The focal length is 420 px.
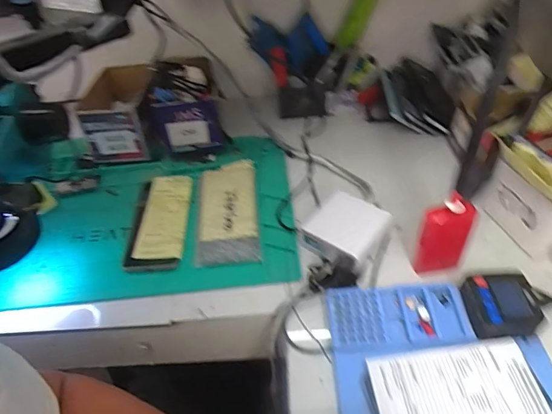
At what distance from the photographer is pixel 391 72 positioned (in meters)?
0.79

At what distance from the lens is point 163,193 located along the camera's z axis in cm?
64.5

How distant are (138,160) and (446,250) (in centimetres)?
49.1

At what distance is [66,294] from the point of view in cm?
54.1

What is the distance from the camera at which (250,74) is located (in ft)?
2.67

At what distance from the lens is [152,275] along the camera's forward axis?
0.55 metres

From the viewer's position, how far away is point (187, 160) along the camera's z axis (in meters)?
0.70

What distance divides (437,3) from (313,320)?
534 mm

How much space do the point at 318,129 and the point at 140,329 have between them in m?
0.46

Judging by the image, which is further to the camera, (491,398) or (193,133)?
(193,133)

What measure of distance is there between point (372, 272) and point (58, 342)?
40.5cm

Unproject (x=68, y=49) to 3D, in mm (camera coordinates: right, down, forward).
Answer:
(-252, -191, 517)

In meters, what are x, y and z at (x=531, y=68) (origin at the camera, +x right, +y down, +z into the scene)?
(0.369, -0.201, 0.614)

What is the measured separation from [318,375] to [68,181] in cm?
49.5

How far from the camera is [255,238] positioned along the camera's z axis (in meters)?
0.57

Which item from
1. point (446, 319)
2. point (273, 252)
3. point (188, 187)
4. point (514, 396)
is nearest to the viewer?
point (514, 396)

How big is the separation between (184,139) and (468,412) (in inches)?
20.89

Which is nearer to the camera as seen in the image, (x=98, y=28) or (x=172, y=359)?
(x=98, y=28)

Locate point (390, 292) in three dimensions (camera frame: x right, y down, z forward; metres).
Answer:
(0.134, 0.101, 0.498)

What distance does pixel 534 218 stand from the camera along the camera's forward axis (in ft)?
1.68

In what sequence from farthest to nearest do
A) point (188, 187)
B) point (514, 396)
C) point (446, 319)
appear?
point (188, 187) > point (446, 319) > point (514, 396)

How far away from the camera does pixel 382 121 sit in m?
0.76

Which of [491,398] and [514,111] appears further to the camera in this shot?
[514,111]
